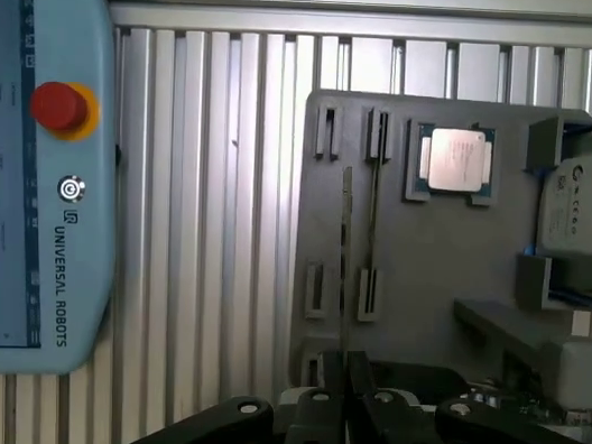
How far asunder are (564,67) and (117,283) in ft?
1.204

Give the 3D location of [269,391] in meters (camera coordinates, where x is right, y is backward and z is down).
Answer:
(-0.020, -0.327, 0.127)

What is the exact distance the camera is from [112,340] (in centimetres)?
32.7

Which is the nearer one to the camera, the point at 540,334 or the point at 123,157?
the point at 540,334

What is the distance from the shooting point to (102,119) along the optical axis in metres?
0.285

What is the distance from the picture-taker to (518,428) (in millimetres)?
90

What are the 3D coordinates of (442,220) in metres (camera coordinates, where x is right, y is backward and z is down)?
(0.106, -0.316, -0.001)

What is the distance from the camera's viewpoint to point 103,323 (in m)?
0.327

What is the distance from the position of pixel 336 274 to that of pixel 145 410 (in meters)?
0.176

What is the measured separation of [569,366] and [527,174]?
0.563 feet

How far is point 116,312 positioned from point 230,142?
151 millimetres

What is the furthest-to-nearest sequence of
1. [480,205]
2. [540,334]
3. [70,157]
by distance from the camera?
[480,205]
[70,157]
[540,334]

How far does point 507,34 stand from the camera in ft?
1.050

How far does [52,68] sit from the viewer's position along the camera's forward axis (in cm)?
28.3

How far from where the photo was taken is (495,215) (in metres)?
0.316

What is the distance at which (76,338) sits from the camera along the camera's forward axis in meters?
0.290

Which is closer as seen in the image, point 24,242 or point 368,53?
point 24,242
